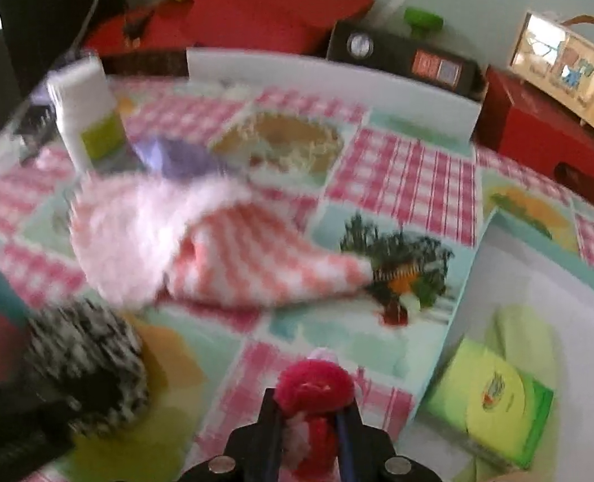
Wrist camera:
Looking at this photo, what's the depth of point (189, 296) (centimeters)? 18.1 centimeters
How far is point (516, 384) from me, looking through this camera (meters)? 0.134 meters
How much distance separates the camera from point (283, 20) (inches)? 14.9 inches
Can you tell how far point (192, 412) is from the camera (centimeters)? 15.0 centimeters
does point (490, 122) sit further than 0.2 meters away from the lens yes
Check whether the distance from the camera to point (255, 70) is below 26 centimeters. no
